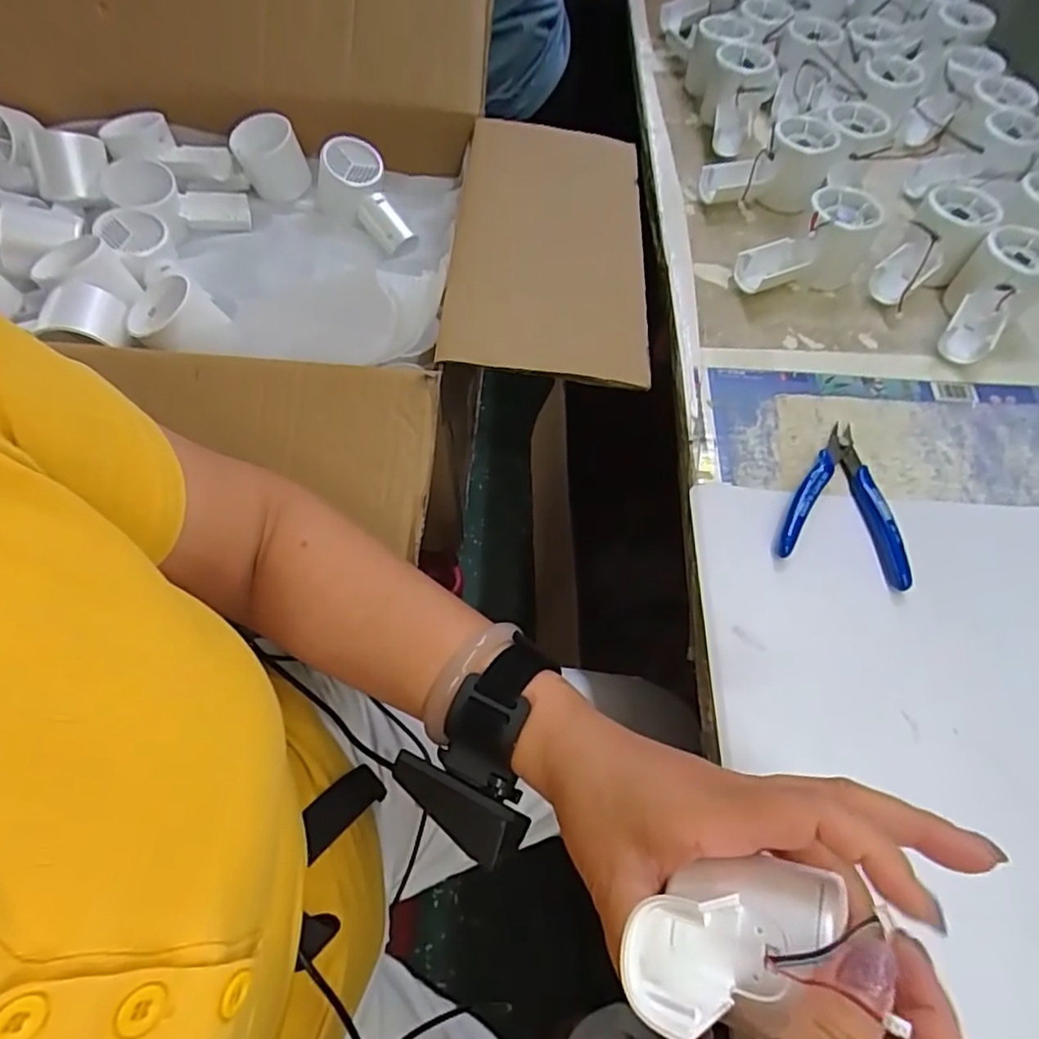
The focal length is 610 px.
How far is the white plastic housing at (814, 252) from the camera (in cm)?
49.2
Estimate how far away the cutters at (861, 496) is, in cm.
40.1
